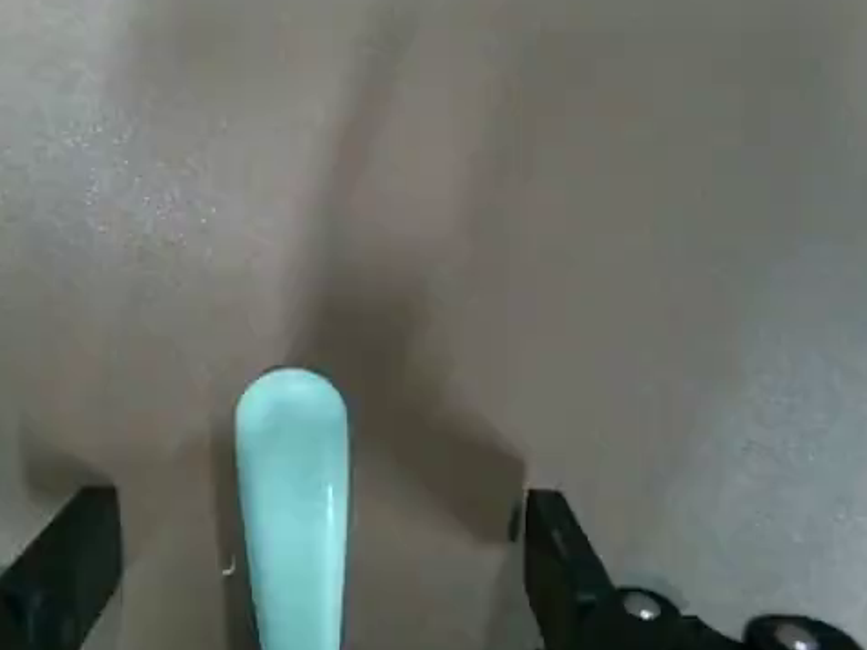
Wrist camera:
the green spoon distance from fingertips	19 millimetres
